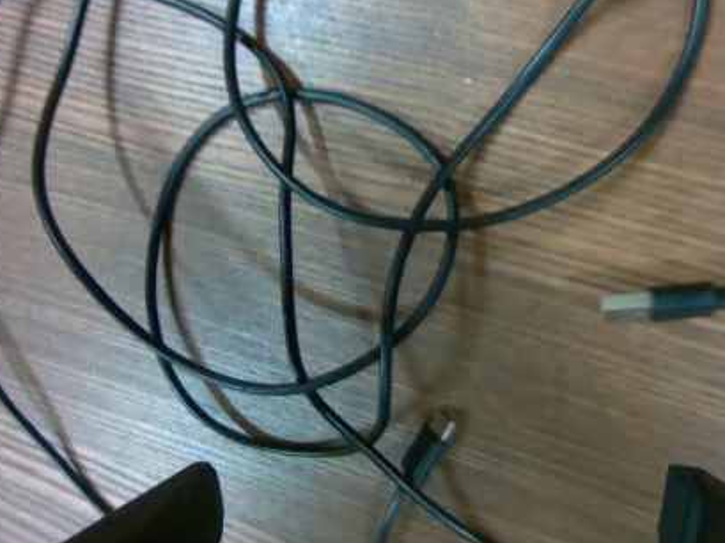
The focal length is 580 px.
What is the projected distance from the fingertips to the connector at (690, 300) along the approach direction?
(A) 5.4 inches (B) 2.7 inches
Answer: (B)
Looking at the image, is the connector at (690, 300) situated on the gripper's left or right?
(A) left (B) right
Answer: (B)
